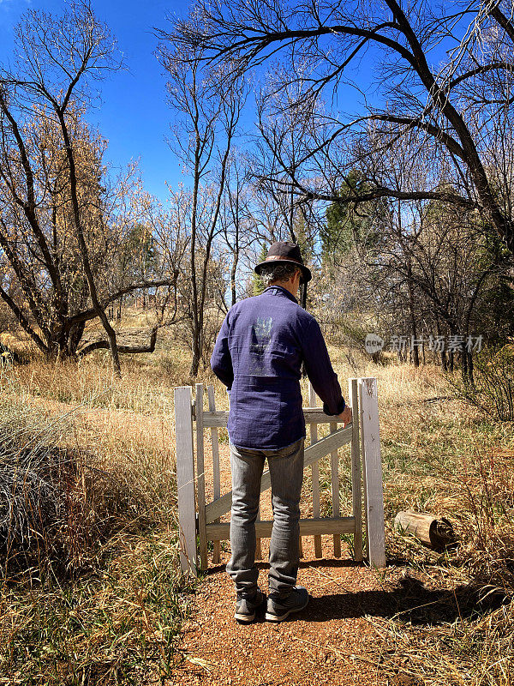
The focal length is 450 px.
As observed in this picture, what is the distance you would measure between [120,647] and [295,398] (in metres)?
1.70

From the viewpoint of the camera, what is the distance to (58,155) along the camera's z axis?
12.3 m

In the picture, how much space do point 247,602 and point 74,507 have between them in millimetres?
1613

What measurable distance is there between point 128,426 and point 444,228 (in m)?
7.96

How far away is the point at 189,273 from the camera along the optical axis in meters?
17.5

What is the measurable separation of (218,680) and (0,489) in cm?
216

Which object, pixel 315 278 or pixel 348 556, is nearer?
pixel 348 556

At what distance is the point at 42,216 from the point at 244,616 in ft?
43.2

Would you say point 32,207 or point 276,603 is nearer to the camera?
point 276,603

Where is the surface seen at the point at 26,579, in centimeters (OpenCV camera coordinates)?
(-159, 162, 313)

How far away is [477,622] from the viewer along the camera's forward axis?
105 inches

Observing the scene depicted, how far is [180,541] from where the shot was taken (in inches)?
127

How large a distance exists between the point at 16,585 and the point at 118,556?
2.30ft

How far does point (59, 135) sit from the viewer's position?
40.8 feet

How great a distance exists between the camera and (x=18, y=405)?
15.6 ft

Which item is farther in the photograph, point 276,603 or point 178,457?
point 178,457

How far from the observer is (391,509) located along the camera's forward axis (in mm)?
4191

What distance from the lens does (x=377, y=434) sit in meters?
3.30

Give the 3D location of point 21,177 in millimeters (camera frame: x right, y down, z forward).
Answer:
(-6119, -4313, 11828)

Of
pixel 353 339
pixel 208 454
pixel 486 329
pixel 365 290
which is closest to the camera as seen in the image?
pixel 208 454

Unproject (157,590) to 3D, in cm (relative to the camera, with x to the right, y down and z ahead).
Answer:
(-67, 166, 306)

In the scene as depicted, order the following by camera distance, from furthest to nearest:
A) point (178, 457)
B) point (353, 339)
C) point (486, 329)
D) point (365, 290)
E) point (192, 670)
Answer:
point (353, 339), point (365, 290), point (486, 329), point (178, 457), point (192, 670)

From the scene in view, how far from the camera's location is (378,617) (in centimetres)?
275
